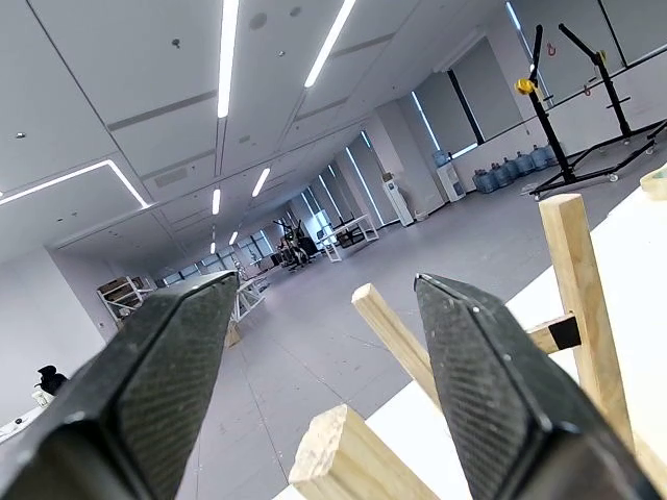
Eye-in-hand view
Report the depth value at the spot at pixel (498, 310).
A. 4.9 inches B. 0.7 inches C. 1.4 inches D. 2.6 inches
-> D.
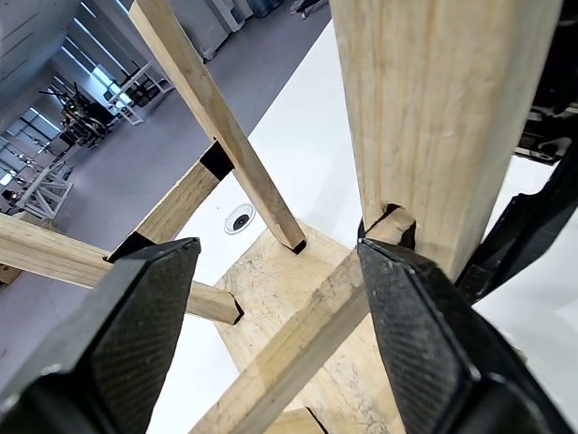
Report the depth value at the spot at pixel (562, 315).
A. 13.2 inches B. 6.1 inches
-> B.
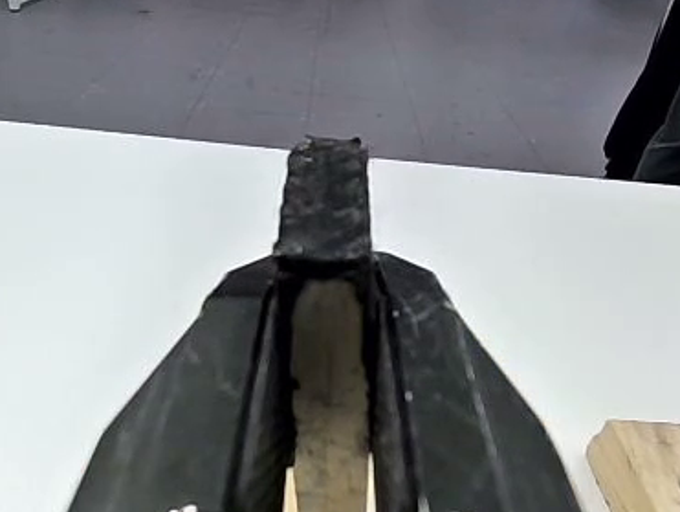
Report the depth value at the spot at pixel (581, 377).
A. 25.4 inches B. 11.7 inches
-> B.
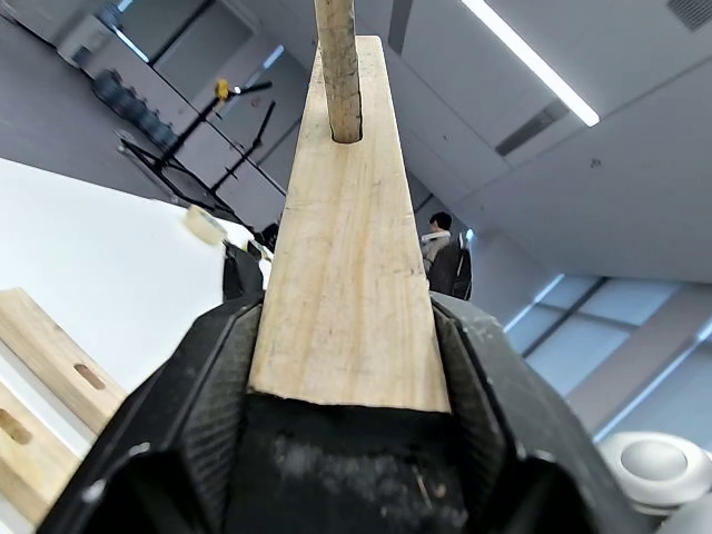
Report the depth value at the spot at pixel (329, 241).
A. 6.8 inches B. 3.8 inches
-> B.
